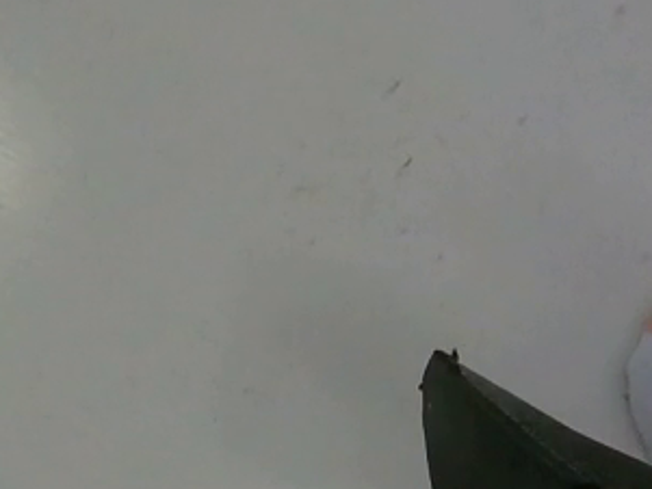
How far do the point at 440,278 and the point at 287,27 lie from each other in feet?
0.43

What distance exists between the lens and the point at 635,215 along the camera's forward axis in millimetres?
419

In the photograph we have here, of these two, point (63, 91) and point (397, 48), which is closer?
point (63, 91)

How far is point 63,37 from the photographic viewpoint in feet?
1.20

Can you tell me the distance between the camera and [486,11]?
1.361 feet

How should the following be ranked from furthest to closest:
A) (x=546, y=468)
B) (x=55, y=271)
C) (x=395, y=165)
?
1. (x=395, y=165)
2. (x=55, y=271)
3. (x=546, y=468)

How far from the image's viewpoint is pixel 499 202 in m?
0.40

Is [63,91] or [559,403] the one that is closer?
[63,91]

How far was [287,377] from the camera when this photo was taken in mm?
370

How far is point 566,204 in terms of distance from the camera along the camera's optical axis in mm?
411

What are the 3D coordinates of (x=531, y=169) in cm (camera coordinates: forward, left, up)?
(41.0, -9.3, 3.4)

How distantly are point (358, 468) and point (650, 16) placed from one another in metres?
0.26

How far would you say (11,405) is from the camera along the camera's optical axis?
340 mm

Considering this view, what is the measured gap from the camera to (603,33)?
428 mm

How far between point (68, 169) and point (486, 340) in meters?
0.20

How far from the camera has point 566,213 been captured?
41.1 centimetres

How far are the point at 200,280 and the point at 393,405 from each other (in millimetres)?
101

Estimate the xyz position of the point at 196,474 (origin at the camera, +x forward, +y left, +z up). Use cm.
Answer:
(35.5, 5.5, -9.8)

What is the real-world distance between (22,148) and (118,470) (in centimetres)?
14.4

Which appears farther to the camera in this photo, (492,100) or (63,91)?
(492,100)

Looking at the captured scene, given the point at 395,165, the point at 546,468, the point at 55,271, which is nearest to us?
the point at 546,468

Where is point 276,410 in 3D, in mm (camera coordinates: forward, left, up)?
(367, 22, -72)
